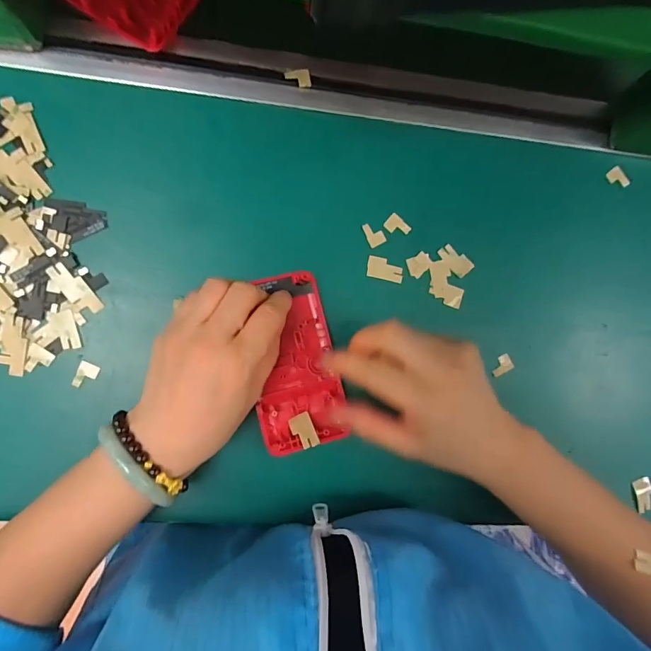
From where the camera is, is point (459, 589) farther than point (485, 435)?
No

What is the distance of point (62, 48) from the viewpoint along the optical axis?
0.29m

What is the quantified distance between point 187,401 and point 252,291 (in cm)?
7.5

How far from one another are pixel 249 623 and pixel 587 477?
223mm

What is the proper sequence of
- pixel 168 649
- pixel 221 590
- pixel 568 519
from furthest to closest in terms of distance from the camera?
pixel 568 519
pixel 221 590
pixel 168 649

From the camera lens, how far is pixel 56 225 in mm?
284

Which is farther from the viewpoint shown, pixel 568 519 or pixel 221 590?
pixel 568 519

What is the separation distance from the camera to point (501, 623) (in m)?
0.20

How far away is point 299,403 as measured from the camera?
302mm

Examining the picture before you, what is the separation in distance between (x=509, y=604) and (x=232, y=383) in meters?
0.18

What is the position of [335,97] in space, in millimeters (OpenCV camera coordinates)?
(7, -171, 316)

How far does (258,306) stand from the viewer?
26.1 centimetres

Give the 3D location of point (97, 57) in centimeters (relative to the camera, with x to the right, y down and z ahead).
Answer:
(-15.6, -18.3, 28.7)

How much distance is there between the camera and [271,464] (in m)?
0.32

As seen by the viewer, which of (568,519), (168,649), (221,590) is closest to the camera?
(168,649)

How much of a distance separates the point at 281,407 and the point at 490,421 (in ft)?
0.46

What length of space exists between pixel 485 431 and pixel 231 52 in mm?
321

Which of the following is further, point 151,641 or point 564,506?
point 564,506

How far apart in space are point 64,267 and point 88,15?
0.17m

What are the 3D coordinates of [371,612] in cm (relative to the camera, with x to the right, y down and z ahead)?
(1.9, 11.9, 17.4)

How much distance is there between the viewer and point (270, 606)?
19.2 cm

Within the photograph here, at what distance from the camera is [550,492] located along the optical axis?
0.27 m

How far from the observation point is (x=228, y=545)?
0.28 m
